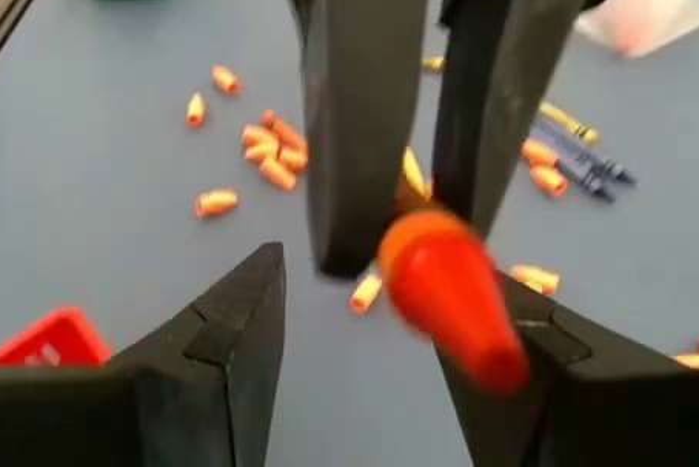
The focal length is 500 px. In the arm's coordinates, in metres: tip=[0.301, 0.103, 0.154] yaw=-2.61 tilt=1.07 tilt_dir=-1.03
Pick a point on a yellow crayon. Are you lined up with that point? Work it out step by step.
Yellow crayon: pixel (587, 134)
Where the gripper would land if lowered straight down: (331, 453)
Gap right in the picture: about 0.191 m
Gap up in the picture: about 0.208 m
Picture right, in the arm's axes = (cos(yaw), sin(yaw)) = (cos(-2.61), sin(-2.61)) = (-0.862, -0.507)
Picture up, in the arm's axes = (-sin(yaw), cos(yaw)) = (0.507, -0.862)
Move = gap right * picture right + gap up * picture up = 0.191 * (-0.862, -0.507) + 0.208 * (0.507, -0.862) = (-0.059, -0.276) m
Goal = tip + move = (0.301, 0.103) + (-0.059, -0.276) = (0.242, -0.173) m
Length of the move = sqrt((-0.059)^2 + (-0.276)^2) = 0.282 m
Lined up (within 0.02 m)? 0.282 >= 0.02, so no
